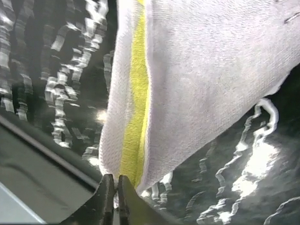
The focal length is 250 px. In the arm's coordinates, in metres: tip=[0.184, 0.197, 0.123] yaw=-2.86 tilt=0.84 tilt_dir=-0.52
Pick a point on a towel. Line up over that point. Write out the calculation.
Towel: pixel (207, 66)
Where the gripper would land: (165, 152)
Offset right in the image ≈ 0.015 m
Offset up in the image ≈ 0.063 m
Image right, in the arm's axes = (cos(yaw), sin(yaw)) = (cos(-2.86), sin(-2.86)) = (-0.961, -0.278)
Image up, in the arm's axes = (-sin(yaw), cos(yaw)) = (0.278, -0.961)
Move = offset right * image right + offset up * image up = 0.015 * (-0.961, -0.278) + 0.063 * (0.278, -0.961) = (0.003, -0.065) m
Target = tip + move = (0.184, 0.197) + (0.003, -0.065) = (0.187, 0.132) m
Length of the move = sqrt(0.003^2 + (-0.065)^2) = 0.065 m
Lined up before the move (within 0.02 m)? 0.065 >= 0.02, so no
